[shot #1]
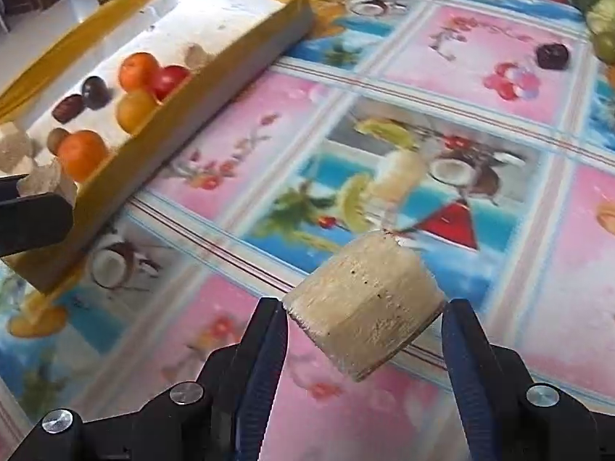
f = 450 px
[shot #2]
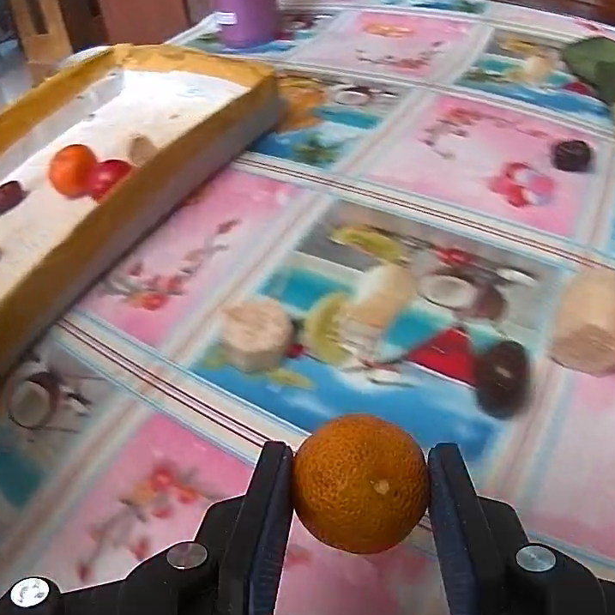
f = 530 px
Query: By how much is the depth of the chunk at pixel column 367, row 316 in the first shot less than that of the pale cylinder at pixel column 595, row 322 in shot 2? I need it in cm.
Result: 6.6 centimetres
